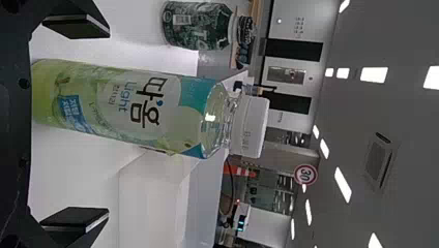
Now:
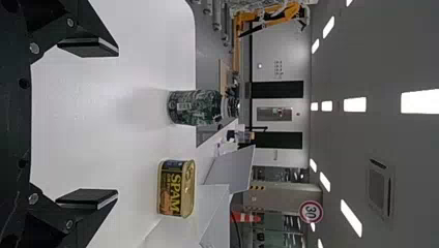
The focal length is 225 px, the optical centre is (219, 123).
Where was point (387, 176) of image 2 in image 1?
[389, 150]
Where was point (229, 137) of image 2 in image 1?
[235, 88]
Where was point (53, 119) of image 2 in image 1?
out of view
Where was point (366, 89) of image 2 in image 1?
[389, 58]
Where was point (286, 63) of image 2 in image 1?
[308, 21]
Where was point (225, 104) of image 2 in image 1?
[234, 24]
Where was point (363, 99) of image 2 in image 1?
[384, 70]
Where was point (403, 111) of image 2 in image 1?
[425, 85]
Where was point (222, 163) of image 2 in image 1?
hidden
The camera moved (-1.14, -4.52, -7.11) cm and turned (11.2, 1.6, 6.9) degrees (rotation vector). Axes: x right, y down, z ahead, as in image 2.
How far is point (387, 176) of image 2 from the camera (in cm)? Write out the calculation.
Match in image 1: (389, 150)
Lens distortion: small
Corrected for the turn = (389, 150) rotated by (-11.2, -1.6, -6.9) degrees = (390, 174)
Parallax in x = 390 − 387 = 3 px, too small to triangulate
Estimated depth ≈ 335.7 cm
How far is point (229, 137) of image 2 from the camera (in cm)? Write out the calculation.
Match in image 1: (235, 88)
Lens distortion: small
Corrected for the turn = (235, 88) rotated by (-11.2, -1.6, -6.9) degrees = (227, 131)
Parallax in y = 131 − 137 = -6 px, too small to triangulate
Estimated depth ≈ 153.4 cm
